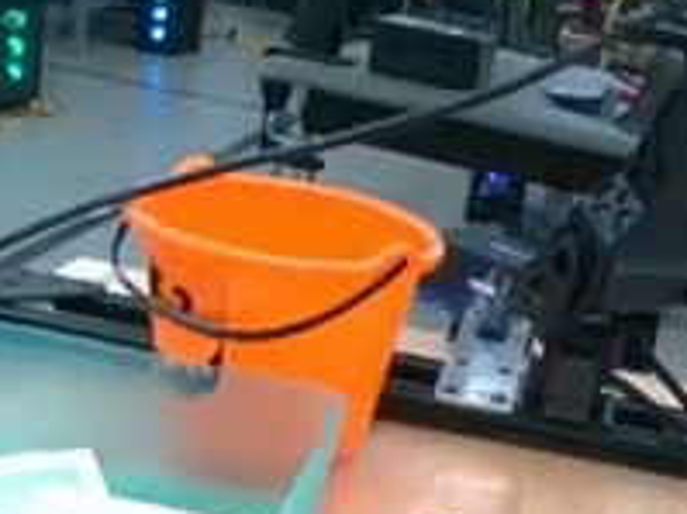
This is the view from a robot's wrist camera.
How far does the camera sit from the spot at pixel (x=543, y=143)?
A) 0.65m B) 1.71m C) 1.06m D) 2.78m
C)

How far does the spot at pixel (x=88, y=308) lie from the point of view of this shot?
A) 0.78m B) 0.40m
A)

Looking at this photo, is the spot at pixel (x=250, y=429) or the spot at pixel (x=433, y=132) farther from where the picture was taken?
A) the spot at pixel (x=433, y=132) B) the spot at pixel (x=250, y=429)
A)

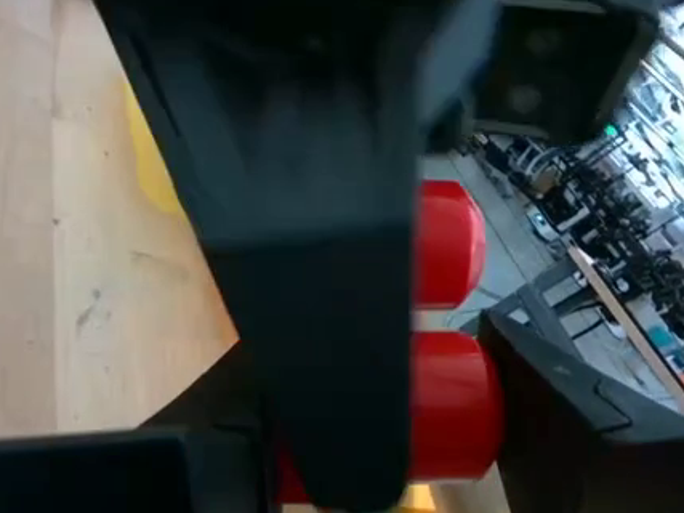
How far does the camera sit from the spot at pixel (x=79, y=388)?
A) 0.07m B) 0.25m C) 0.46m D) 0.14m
B)

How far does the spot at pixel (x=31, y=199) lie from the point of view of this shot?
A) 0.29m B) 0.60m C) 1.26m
A)

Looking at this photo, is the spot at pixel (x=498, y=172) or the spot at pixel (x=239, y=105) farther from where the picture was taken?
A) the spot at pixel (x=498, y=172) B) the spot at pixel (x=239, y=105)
A)

